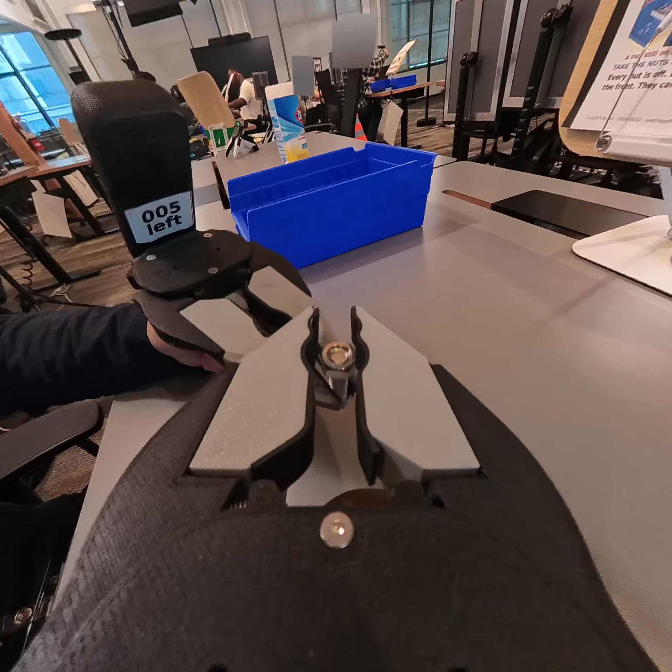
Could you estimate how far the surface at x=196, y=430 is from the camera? Roughly 7.2 cm from the viewpoint.
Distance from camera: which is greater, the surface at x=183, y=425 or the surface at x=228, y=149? That's the surface at x=228, y=149.
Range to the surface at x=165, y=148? 14.6 cm from the camera.
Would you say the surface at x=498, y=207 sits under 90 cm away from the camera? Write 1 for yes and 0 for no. 1
